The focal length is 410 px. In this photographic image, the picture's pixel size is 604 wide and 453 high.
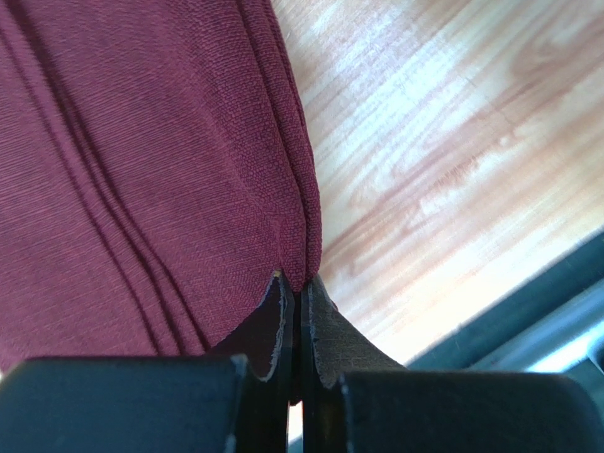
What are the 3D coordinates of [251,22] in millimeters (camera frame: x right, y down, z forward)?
(-17, -67, 135)

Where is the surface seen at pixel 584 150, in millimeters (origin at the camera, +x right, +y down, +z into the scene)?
(108, -29, 155)

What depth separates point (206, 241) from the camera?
163mm

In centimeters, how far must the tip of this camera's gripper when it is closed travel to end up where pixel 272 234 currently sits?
2.2

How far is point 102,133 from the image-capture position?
151 millimetres

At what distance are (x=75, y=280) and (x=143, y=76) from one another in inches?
3.40

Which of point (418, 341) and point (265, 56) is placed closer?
point (265, 56)

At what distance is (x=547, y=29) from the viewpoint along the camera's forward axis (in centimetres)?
14.1

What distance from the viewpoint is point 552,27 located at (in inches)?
5.56

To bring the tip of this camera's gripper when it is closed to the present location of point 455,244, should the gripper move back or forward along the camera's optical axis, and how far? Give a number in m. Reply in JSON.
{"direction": "forward", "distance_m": 0.019}

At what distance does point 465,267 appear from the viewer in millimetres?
172

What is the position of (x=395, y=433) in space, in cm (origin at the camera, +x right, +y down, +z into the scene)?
(0.7, 1.5, 2.9)

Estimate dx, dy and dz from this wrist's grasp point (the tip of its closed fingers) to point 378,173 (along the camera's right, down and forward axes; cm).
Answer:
(3.1, -4.1, 1.0)

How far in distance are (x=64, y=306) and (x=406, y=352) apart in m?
0.150

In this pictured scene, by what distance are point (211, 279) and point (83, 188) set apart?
0.060 metres

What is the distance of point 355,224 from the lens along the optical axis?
166mm

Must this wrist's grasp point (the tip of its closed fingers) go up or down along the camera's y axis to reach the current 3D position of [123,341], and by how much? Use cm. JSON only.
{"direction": "down", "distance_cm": 2.9}

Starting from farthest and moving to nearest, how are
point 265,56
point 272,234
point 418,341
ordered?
1. point 418,341
2. point 272,234
3. point 265,56

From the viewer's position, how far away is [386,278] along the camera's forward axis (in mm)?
174

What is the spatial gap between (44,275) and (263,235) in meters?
0.091

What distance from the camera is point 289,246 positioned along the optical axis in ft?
0.468

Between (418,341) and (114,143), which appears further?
(418,341)

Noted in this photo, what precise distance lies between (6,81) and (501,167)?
0.185 m

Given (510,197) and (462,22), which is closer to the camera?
(462,22)

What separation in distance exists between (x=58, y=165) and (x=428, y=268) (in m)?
0.151

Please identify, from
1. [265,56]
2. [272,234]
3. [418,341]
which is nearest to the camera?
[265,56]

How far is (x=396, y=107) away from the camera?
0.150m
